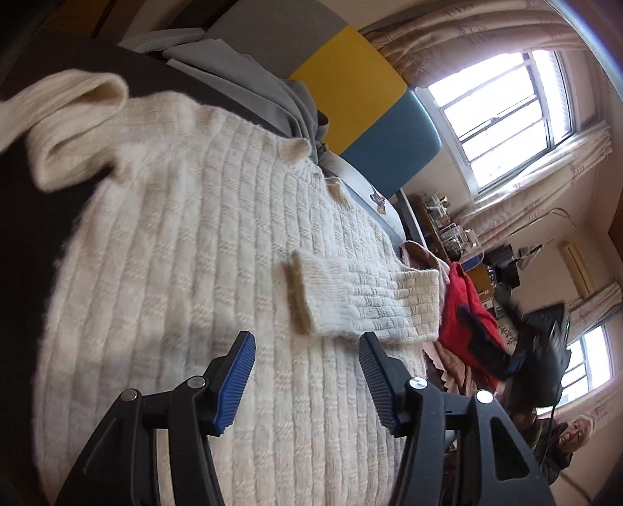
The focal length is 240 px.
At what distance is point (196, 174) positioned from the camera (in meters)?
0.18

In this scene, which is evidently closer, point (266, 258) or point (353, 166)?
point (266, 258)

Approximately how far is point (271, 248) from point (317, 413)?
0.15 meters

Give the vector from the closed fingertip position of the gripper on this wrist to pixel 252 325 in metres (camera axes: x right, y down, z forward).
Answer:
(-0.040, 0.006, 0.036)

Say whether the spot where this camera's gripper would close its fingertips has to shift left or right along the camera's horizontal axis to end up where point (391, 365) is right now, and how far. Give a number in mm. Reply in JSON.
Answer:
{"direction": "right", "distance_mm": 34}

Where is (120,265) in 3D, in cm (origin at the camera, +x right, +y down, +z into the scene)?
(-11.6, -0.2, 11.4)

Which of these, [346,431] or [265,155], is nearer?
[346,431]

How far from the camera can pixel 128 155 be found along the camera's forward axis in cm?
13.9

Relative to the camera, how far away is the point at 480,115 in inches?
38.92

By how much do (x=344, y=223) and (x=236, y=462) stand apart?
1.028ft

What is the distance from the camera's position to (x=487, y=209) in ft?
4.68

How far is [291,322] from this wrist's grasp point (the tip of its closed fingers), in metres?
0.07

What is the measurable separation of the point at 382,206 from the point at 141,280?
917 millimetres

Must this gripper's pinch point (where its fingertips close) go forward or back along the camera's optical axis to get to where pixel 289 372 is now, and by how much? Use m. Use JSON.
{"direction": "forward", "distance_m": 0.040}

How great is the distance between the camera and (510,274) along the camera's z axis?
2.00 metres

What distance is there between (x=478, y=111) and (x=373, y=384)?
5.670 feet

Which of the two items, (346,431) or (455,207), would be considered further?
(455,207)

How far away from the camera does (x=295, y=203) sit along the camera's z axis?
0.27 m

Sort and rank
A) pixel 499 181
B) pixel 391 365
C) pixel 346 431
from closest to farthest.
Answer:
pixel 391 365 → pixel 346 431 → pixel 499 181

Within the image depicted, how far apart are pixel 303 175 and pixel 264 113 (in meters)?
0.37

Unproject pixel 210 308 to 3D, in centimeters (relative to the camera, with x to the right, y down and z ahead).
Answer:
(-6.5, 2.6, 15.0)

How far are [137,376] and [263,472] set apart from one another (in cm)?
10.3

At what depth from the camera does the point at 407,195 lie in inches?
57.55

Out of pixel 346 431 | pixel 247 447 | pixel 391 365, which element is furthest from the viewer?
pixel 346 431

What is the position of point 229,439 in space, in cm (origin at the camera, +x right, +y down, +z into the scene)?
(-4.9, 10.7, 11.6)

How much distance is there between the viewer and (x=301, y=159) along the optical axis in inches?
12.60

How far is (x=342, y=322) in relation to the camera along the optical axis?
0.23 m
